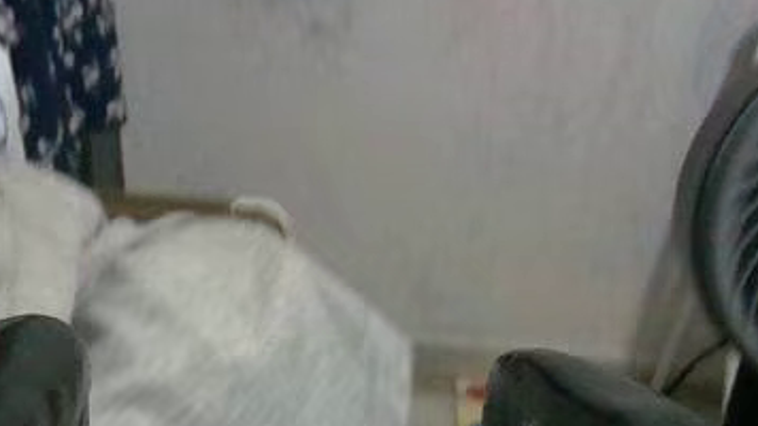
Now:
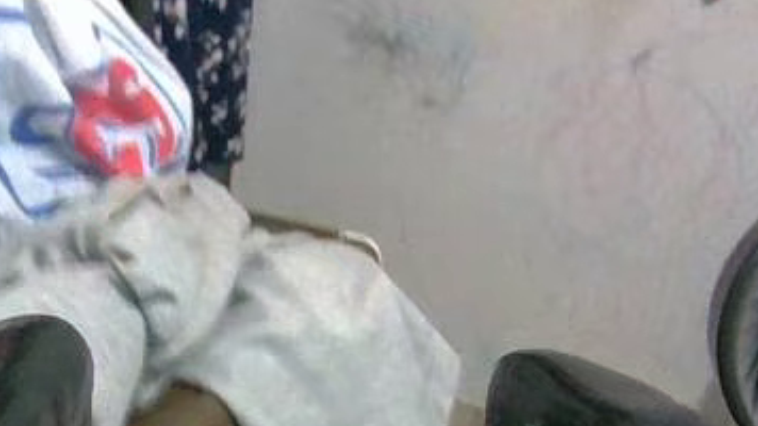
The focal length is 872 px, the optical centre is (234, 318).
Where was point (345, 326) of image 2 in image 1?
[249, 342]
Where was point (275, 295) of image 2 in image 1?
[142, 320]
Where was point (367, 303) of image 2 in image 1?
[276, 301]
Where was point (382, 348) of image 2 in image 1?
[305, 359]
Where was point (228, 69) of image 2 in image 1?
[93, 24]
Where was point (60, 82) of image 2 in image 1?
out of view
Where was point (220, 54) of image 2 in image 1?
[80, 8]
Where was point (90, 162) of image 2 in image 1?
out of view
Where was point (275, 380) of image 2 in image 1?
out of view
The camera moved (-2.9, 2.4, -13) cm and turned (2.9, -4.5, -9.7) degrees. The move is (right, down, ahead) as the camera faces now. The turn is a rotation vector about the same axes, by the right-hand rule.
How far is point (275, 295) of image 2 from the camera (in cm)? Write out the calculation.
In image 1: (142, 320)
Lens distortion: small
With the camera's turn undone = (142, 320) rotated by (-2.9, 4.5, 9.7) degrees = (208, 354)
Disparity in x = 208 - 275 = -67 px
Pixels from centre = 208 - 234 = -26 px
Depth = (focal length × move right - pixels from centre × move ahead) / disparity = (872 × (-2.9) - (-26) × (-13)) / (-67) = (-2528.8 - 338) / (-67) = -2866.8 / (-67) = 42.8 cm
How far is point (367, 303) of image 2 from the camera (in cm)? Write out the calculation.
In image 1: (276, 301)
Lens distortion: small
With the camera's turn undone = (276, 301) rotated by (-2.9, 4.5, 9.7) degrees = (343, 358)
Disparity in y = 358 - 303 = 55 px
Pixels from centre = 358 - 318 = 40 px
Depth = (focal length × move down - pixels from centre × move ahead) / disparity = (872 × 2.4 - 40 × (-13)) / 55 = (2092.8 - (-520)) / 55 = 2612.8 / 55 = 47.5 cm
